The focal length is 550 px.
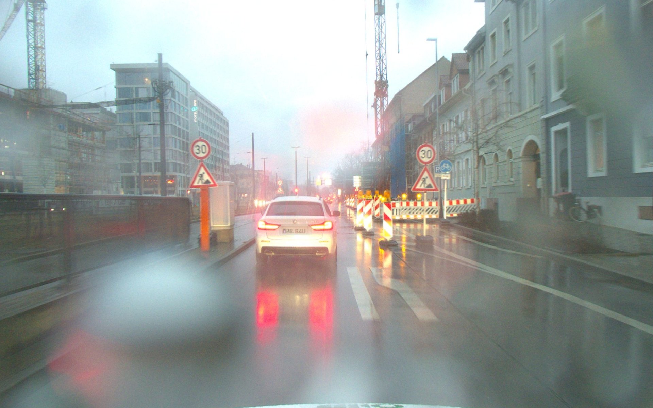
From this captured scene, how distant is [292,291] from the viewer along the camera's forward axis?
11051mm

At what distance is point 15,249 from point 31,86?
609 inches

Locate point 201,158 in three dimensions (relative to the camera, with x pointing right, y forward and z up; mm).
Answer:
(-3749, 15742, 1142)

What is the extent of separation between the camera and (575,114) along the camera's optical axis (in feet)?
76.1

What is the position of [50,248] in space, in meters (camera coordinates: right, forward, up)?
(-2.95, 5.75, -0.47)

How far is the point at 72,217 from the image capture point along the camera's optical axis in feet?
20.6

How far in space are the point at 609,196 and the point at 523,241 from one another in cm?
609

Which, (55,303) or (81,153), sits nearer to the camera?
(55,303)

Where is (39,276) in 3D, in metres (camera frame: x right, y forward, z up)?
(-2.86, 5.37, -0.71)

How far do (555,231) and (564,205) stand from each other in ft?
18.7

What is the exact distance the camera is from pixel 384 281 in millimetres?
16961

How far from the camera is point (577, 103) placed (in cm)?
2191

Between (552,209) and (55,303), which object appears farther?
(552,209)

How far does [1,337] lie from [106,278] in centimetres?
233

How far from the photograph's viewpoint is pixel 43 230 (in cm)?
560

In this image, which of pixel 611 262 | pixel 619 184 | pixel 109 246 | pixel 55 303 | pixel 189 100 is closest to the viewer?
pixel 55 303

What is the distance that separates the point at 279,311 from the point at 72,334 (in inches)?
223

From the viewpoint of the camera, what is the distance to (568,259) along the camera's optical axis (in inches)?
522

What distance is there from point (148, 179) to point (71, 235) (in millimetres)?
9587

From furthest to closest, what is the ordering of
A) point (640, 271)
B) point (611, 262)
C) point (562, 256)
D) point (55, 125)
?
point (55, 125), point (562, 256), point (611, 262), point (640, 271)

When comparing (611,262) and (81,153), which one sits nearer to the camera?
(611,262)

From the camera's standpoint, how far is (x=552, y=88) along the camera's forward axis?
998 inches

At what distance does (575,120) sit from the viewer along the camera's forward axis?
76.3 feet
